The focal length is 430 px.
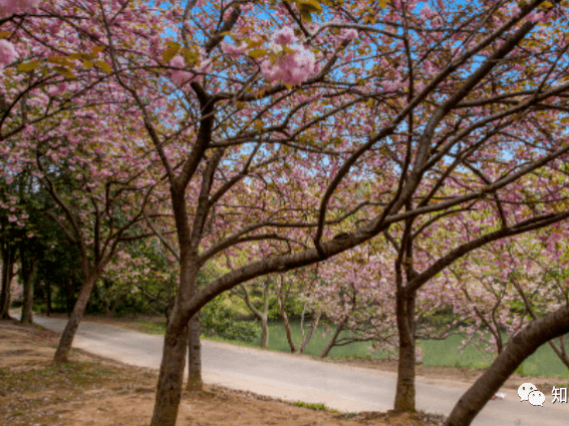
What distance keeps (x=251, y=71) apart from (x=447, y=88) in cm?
215

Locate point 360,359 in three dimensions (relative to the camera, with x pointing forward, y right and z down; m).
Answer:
(13.65, 2.42, 4.65)

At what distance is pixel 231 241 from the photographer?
15.7ft

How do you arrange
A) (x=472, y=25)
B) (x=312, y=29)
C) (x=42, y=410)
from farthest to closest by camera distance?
(x=42, y=410)
(x=472, y=25)
(x=312, y=29)

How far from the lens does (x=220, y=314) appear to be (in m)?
19.8

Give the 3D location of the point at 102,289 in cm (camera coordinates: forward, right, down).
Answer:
(2361, -979, 412)

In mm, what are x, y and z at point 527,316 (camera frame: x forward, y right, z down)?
(13068, 7449, 3170)

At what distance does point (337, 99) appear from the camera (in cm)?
565

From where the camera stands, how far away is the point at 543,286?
11.2m

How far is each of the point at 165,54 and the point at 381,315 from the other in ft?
46.8

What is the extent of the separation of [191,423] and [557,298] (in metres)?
11.3

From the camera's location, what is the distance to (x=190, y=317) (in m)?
4.14

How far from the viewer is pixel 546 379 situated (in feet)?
33.7

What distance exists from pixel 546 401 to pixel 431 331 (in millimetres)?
6644

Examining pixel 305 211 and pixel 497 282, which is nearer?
pixel 305 211

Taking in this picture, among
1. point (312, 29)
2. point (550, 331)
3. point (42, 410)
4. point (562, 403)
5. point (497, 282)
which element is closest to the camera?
point (550, 331)

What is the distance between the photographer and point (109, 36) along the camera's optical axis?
3.26 m

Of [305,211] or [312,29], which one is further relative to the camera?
[305,211]

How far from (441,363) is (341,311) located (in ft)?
14.8

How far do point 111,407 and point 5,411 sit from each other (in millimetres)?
1344

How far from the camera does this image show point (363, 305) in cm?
1500

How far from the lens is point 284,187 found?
747 centimetres

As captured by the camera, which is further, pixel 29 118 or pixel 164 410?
pixel 29 118
